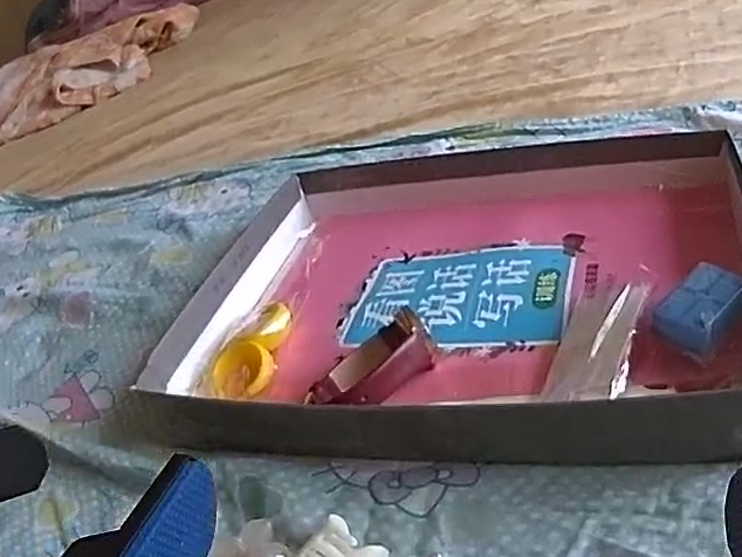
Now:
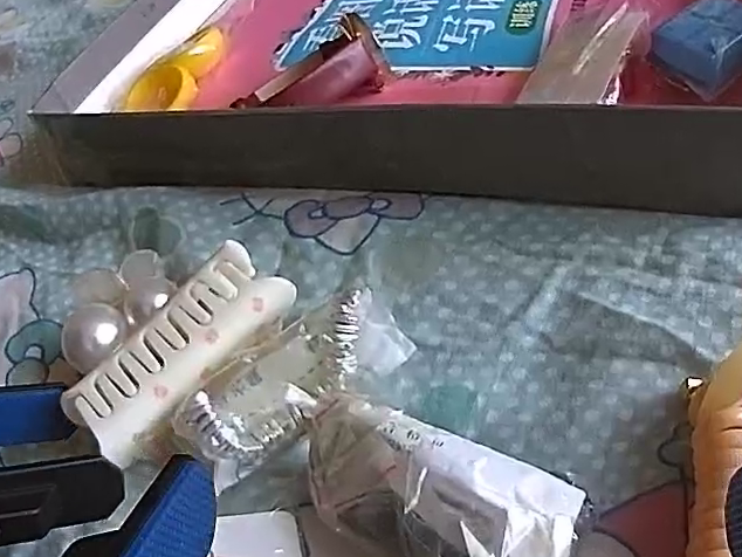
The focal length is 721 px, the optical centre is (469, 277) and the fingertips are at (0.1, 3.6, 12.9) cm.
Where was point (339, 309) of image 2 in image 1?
out of view
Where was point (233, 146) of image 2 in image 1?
[317, 428]
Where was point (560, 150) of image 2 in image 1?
[584, 426]
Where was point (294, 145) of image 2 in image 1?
[368, 425]
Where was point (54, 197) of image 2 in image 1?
[160, 459]
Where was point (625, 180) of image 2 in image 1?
[636, 444]
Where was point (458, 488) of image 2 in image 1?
out of view
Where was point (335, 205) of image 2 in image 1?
[408, 475]
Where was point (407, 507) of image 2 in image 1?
out of view
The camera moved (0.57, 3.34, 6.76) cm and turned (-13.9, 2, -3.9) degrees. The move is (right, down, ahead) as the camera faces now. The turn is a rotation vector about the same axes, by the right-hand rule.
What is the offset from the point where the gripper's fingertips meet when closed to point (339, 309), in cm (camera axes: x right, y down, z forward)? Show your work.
Match in image 1: out of view, so can't triangulate
Depth by eye ≈ 19.1 cm
Right of the camera = (x - centre x) * depth / focal length = (339 - 469) * 19.1 / 721 = -3.4 cm
Down from the camera = (y - centre y) * depth / focal length = (309 - 277) * 19.1 / 721 = 0.8 cm
Offset = (right, down, depth) - fingertips = (-3.4, 0.8, 19.1) - (0.1, 3.6, 12.9) = (-3.5, -2.8, 6.2) cm
If I closed now, would that point be between the fingertips? no
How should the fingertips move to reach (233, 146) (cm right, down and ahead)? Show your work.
Match in image 1: (317, 428)
Lens distortion: too large to triangulate
Depth by eye ≈ 24.3 cm
Right of the camera ≈ -8.4 cm
Down from the camera ≈ -4.6 cm
Offset = (right, down, depth) - fingertips = (-8.4, -4.6, 24.3) - (0.1, 3.6, 12.9) = (-8.5, -8.2, 11.4) cm
If I closed now, would that point be between the fingertips? no
